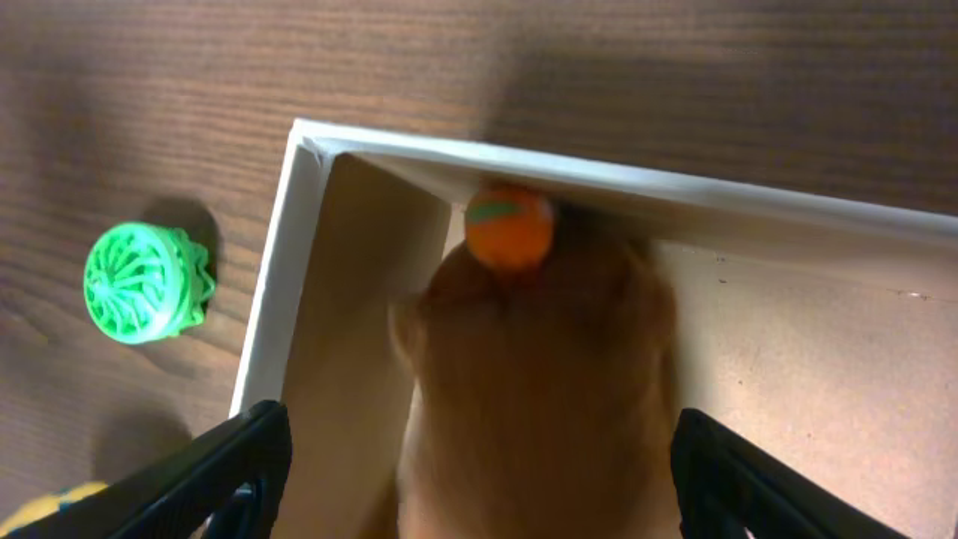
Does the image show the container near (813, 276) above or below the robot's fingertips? Above
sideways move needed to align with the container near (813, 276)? Right: 11.2 centimeters
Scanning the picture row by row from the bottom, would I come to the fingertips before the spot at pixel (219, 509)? No
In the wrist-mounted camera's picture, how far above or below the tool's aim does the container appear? Up: 0.2 centimeters
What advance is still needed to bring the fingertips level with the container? 7.4 centimeters
